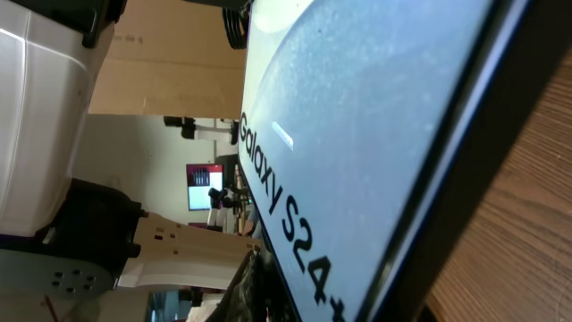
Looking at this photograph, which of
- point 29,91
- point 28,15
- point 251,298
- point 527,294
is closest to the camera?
point 251,298

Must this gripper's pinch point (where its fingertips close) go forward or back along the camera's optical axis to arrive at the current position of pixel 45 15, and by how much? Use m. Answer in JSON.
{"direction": "forward", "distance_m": 0.045}

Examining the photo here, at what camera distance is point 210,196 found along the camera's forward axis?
2.454 meters

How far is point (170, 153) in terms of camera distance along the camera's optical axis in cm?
305.2

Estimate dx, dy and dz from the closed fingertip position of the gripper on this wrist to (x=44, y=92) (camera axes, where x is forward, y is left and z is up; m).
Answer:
(0.072, 0.139, 0.074)

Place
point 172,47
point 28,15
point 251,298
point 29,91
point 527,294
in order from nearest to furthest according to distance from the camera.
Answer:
point 251,298 → point 28,15 → point 29,91 → point 527,294 → point 172,47

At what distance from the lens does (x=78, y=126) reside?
7.87 inches

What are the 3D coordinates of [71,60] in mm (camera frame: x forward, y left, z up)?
(162, 120, 56)

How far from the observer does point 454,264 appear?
31.6 centimetres

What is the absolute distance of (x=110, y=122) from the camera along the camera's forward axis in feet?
9.434

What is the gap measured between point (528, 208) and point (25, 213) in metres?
0.395

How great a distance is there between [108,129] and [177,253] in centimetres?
309.0

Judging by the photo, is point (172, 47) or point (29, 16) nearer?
point (29, 16)

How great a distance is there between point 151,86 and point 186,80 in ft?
0.293

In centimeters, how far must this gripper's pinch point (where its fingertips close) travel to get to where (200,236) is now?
24.7

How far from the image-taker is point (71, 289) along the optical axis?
0.251m

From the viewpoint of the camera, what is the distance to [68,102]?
0.580ft

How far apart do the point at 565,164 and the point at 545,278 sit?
93mm

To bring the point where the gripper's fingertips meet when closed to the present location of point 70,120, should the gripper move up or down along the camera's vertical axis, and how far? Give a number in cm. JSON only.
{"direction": "up", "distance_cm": 6.0}

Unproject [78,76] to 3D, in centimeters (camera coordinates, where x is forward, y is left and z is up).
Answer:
(17.1, 12.2, 4.9)

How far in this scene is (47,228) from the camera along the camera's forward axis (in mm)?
239

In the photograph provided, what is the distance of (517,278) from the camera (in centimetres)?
25.2

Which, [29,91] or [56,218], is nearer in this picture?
[29,91]

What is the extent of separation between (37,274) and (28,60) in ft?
0.574

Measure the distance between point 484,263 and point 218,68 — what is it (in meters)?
0.702

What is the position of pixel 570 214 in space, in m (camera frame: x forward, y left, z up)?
(0.215, -0.214, -0.041)

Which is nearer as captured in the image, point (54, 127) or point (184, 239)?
point (54, 127)
